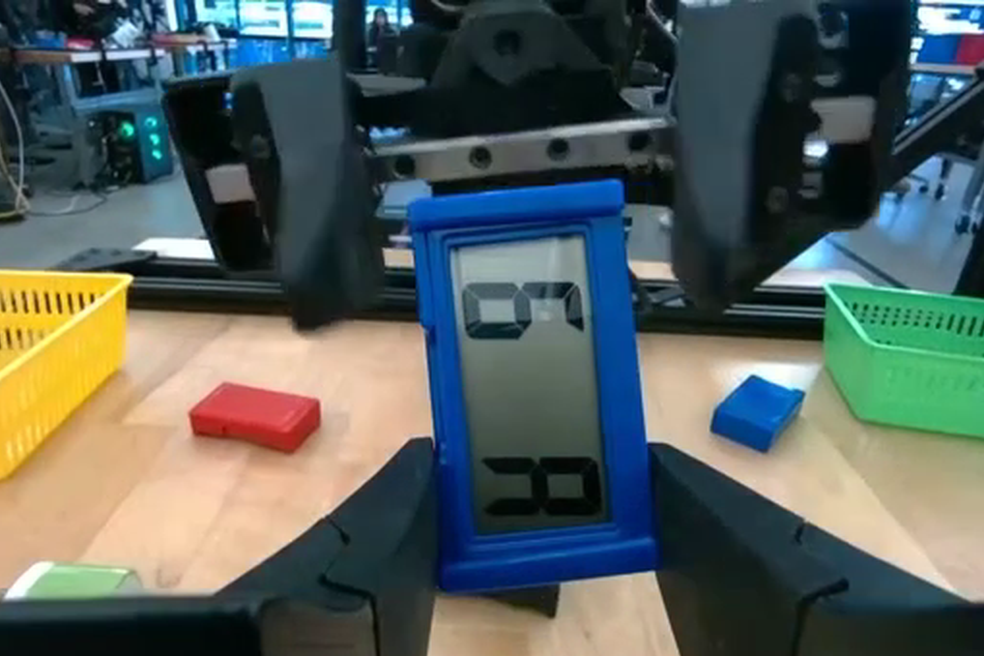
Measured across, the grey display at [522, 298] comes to two centimetres.
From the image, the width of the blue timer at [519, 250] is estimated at three centimetres.
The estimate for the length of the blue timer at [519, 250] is six centimetres.
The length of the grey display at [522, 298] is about four centimetres.
